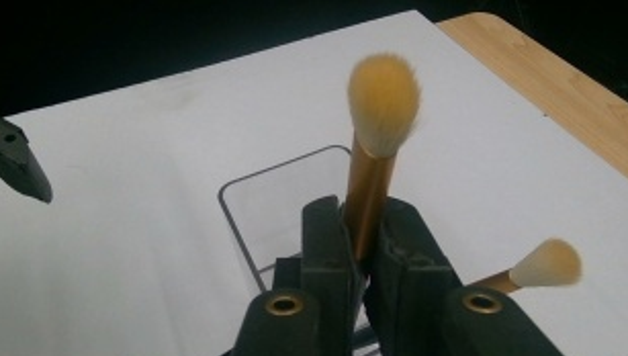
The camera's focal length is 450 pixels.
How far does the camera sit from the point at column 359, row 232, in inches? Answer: 3.4 in.
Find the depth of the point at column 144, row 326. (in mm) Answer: About 252 mm from the camera.
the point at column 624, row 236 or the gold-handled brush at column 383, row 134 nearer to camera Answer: It's the gold-handled brush at column 383, row 134.
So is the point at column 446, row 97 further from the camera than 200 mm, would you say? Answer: Yes.
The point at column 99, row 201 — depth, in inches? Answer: Roughly 12.5 in.
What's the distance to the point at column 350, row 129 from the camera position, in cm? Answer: 36.6 cm from the camera.
